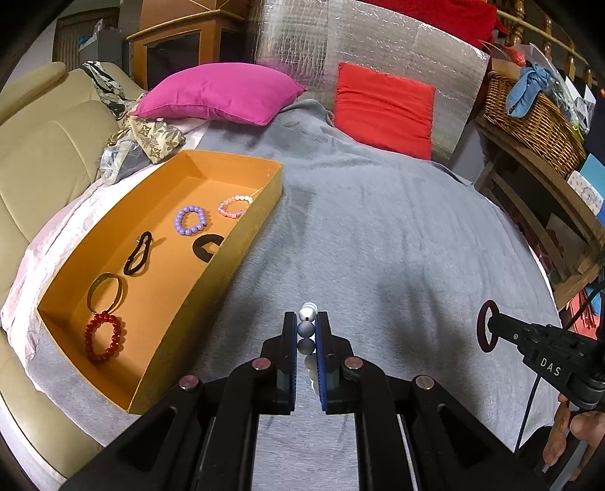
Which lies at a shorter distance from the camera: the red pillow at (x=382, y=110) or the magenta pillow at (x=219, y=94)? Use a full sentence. Between the red pillow at (x=382, y=110) and the magenta pillow at (x=219, y=94), the one closer to the camera is the magenta pillow.
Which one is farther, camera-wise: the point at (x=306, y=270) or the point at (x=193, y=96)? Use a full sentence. Seen from the camera, of the point at (x=306, y=270) and the point at (x=193, y=96) the further one is the point at (x=193, y=96).
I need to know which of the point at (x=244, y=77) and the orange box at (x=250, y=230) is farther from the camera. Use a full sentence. Comparing the orange box at (x=250, y=230) and the point at (x=244, y=77), the more distant object is the point at (x=244, y=77).
